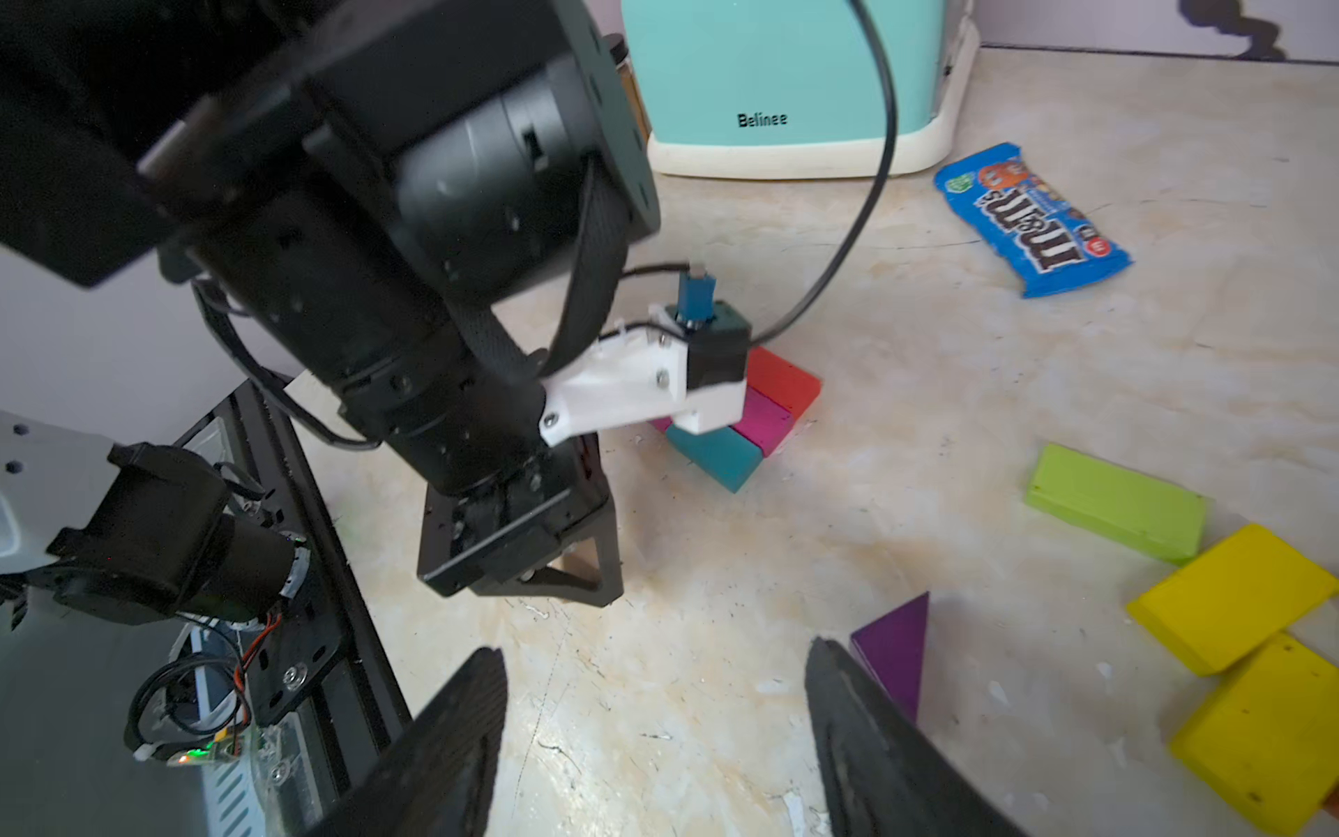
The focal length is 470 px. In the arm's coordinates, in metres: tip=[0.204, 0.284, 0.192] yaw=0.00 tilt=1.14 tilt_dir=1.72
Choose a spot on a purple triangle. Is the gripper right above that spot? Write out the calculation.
Purple triangle: at (894, 653)
Spot straight below the gripper: (768, 739)
Error right in the picture ≈ 0.063 m
Error up in the picture ≈ 0.026 m
Picture right, in the arm's axes = (cos(yaw), sin(yaw)) = (cos(0.00), sin(0.00)) = (1.000, 0.000)
Picture up, in the arm's axes = (-sin(yaw), cos(yaw)) = (0.000, 1.000)
Move = error right · picture right + error up · picture up = 0.063 · (1.000, 0.000) + 0.026 · (0.000, 1.000) = (0.063, 0.026) m
Goal = tip + move = (0.204, 0.284) + (0.063, 0.026) = (0.267, 0.310) m
Length of the move = √(0.063² + 0.026²) = 0.068 m
Lined up (within 0.02 m)? 0.068 ≥ 0.02, so no
